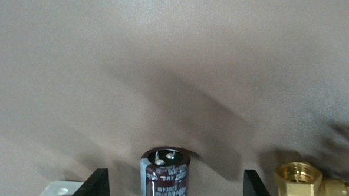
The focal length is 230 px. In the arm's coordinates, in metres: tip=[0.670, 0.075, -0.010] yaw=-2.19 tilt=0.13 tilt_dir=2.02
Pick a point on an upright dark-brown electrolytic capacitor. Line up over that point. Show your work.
Upright dark-brown electrolytic capacitor: at (165, 191)
Where the gripper would land: (176, 181)
Error right in the picture: about -0.001 m
Error up in the picture: about 0.014 m, after correcting for the viewing angle (in raw pixels, the point is below the landing spot)
Picture right, in the arm's axes = (cos(yaw), sin(yaw)) = (cos(-2.19), sin(-2.19)) = (-0.580, -0.814)
Picture up, in the arm's axes = (-sin(yaw), cos(yaw)) = (0.814, -0.580)
Move = error right * picture right + error up * picture up = -0.001 * (-0.580, -0.814) + 0.014 * (0.814, -0.580) = (0.012, -0.007) m
New position = tip + move = (0.670, 0.075) + (0.012, -0.007) = (0.682, 0.068) m
Length of the move = sqrt(0.012^2 + (-0.007)^2) = 0.014 m
Lined up already (within 0.02 m)? 0.014 < 0.02, so yes
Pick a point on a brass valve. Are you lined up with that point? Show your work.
Brass valve: at (304, 184)
Where the gripper would land: (176, 181)
Error right in the picture: about 0.076 m
Error up in the picture: about 0.017 m
Picture right, in the arm's axes = (cos(yaw), sin(yaw)) = (cos(-2.19), sin(-2.19)) = (-0.580, -0.814)
Picture up, in the arm's axes = (-sin(yaw), cos(yaw)) = (0.814, -0.580)
Move = error right * picture right + error up * picture up = 0.076 * (-0.580, -0.814) + 0.017 * (0.814, -0.580) = (-0.030, -0.072) m
New position = tip + move = (0.670, 0.075) + (-0.030, -0.072) = (0.640, 0.003) m
Length of the move = sqrt((-0.030)^2 + (-0.072)^2) = 0.078 m
Lined up (within 0.02 m)? 0.078 >= 0.02, so no
